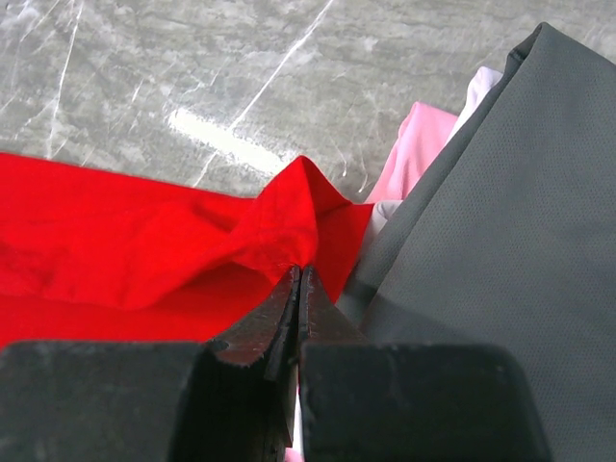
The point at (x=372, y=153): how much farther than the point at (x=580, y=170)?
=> 2.5 in.
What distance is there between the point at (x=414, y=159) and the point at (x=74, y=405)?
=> 7.1 in.
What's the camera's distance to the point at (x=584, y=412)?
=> 5.6 in.
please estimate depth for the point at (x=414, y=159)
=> 7.5 in.
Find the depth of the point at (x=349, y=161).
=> 8.8 in.
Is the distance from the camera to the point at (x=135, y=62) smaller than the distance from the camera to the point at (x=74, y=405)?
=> No.
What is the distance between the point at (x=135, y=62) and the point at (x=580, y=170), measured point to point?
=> 10.7 in.
